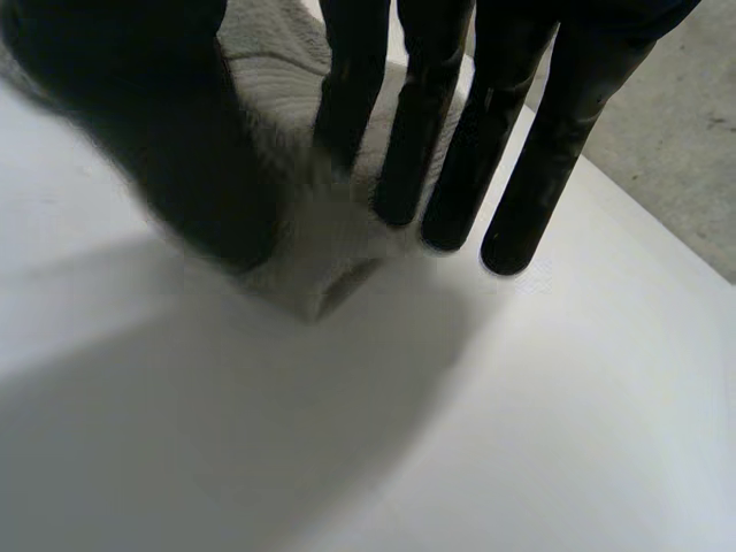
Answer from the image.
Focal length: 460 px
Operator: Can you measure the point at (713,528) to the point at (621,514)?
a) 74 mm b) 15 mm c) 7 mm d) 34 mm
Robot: a
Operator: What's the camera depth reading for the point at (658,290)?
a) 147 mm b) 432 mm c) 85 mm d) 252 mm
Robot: b
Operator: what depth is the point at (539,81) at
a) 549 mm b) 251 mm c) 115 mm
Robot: a
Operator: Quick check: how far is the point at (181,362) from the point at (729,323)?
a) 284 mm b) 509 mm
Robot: b
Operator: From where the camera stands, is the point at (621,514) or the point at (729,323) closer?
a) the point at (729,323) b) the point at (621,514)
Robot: b
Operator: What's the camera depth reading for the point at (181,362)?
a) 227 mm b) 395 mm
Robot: a
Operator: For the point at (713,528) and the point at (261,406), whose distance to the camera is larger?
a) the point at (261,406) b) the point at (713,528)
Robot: b
